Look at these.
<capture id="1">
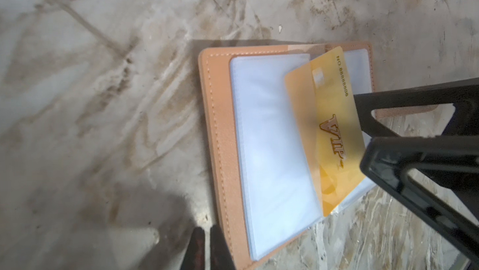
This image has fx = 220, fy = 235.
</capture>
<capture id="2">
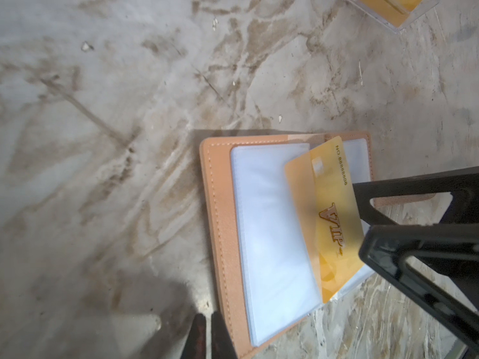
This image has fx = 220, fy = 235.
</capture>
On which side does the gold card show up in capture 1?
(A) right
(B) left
(A)
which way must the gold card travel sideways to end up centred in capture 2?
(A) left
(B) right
(A)
